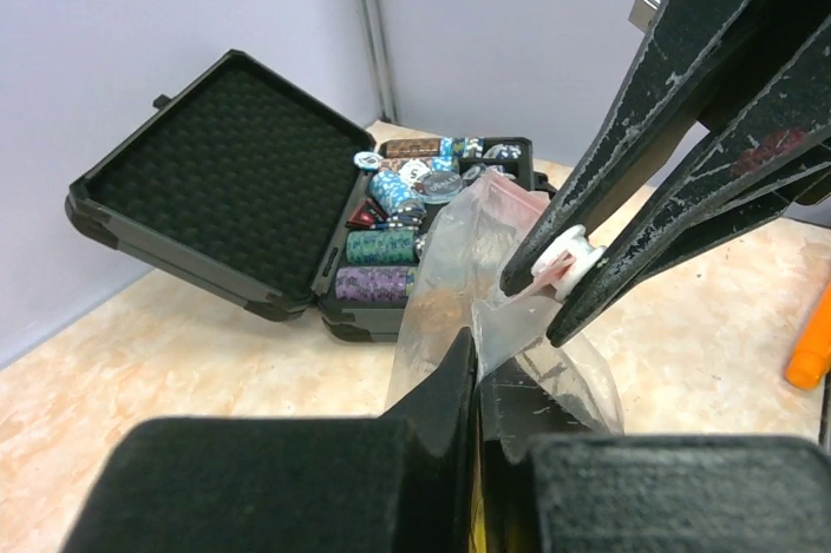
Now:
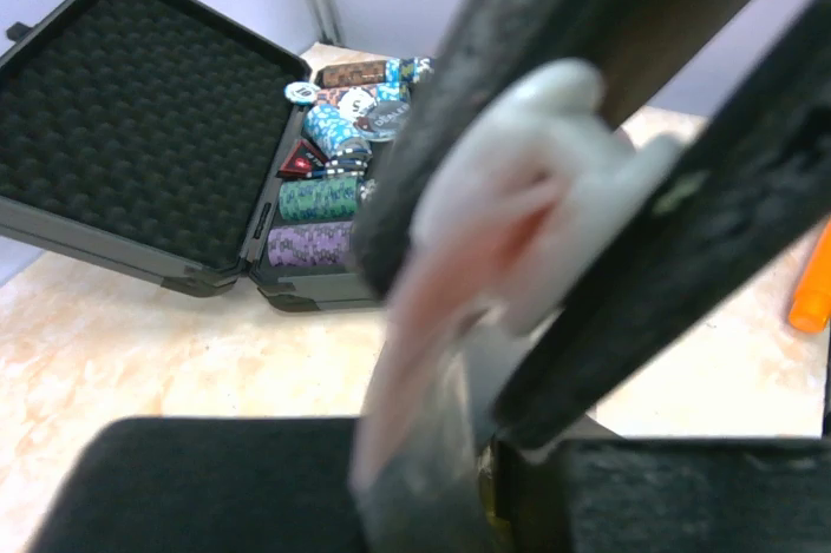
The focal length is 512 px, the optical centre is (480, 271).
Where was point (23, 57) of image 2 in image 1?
[162, 121]
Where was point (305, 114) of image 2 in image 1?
[370, 178]
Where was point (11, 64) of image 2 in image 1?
[153, 126]
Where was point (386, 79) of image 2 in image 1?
[440, 153]
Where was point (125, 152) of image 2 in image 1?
[226, 198]
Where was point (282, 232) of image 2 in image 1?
[349, 271]
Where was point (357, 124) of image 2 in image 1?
[414, 188]
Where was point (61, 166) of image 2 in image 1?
[180, 205]
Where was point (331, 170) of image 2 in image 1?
[392, 224]
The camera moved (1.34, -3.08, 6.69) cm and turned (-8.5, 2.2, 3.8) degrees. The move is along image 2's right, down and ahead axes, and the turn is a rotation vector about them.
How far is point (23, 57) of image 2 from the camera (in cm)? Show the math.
Match in image 1: (162, 121)
Lens distortion: small
Corrected for the turn = (162, 121) rotated by (8.5, -2.2, -3.8) degrees = (103, 53)
Disparity in x = 103 − 23 = 80 px
Pixels from centre = 103 − 480 = -377 px
Depth = (focal length × move right − pixels from centre × move ahead) / disparity = (512 × 1.34 − (-377) × 6.69) / 80 = (686.08 − (-2522.13)) / 80 = 3208.21 / 80 = 40.1 cm
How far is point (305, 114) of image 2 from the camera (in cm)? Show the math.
Match in image 1: (370, 178)
Lens distortion: small
Corrected for the turn = (370, 178) rotated by (8.5, -2.2, -3.8) degrees = (336, 104)
Disparity in x = 336 − 305 = 31 px
Pixels from centre = 336 − 480 = -144 px
Depth = (focal length × move right − pixels from centre × move ahead) / disparity = (512 × 1.34 − (-144) × 6.69) / 31 = (686.08 − (-963.36)) / 31 = 1649.44 / 31 = 53.2 cm
